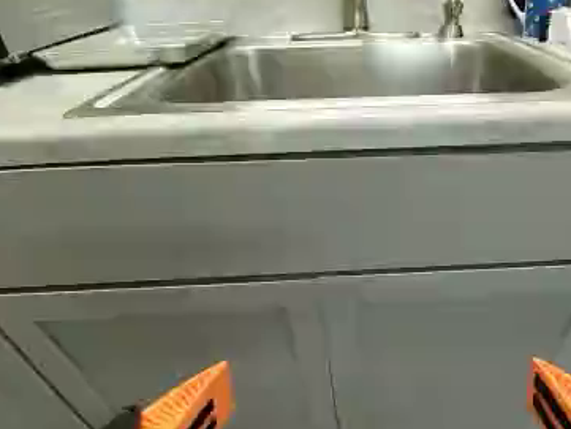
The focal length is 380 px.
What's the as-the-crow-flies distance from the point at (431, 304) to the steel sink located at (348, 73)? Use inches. About 20.9 in.
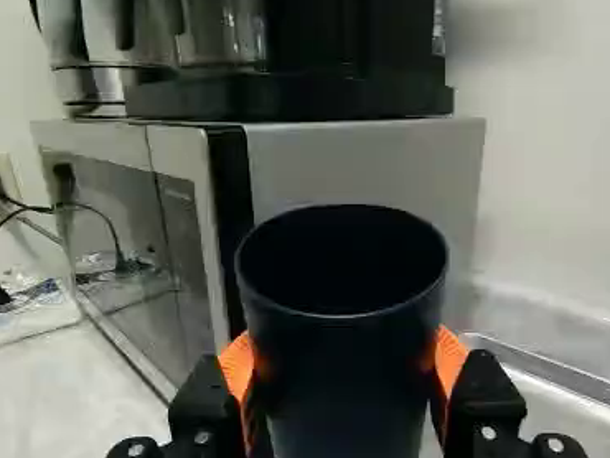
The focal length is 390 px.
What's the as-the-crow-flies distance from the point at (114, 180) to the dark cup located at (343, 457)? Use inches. About 13.4 in.
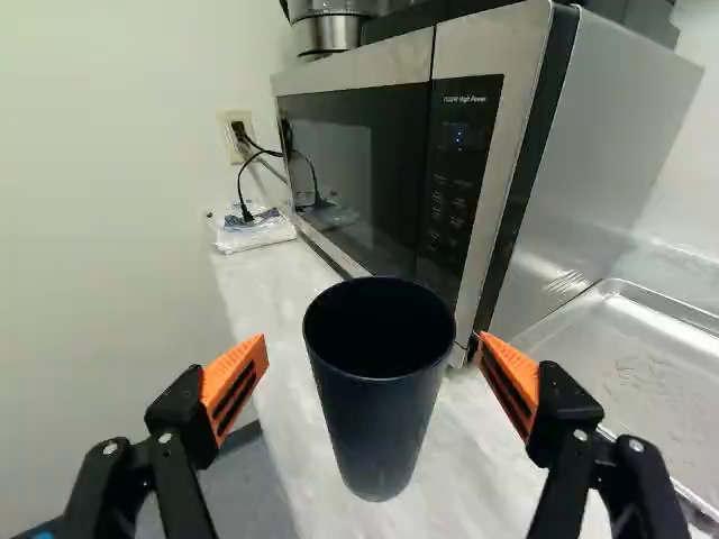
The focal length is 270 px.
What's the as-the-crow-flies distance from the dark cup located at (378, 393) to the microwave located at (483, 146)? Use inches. About 7.0 in.
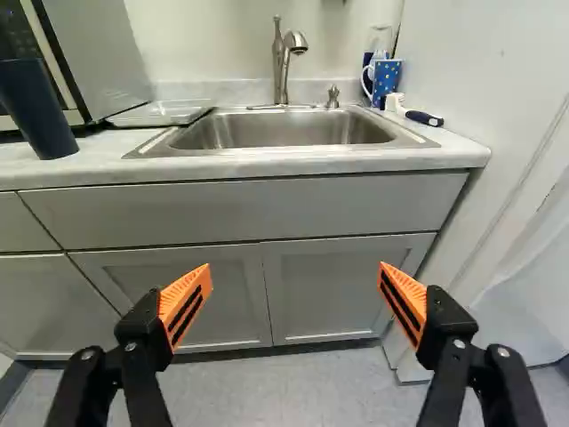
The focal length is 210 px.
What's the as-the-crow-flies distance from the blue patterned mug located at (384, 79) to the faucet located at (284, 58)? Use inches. About 13.5 in.
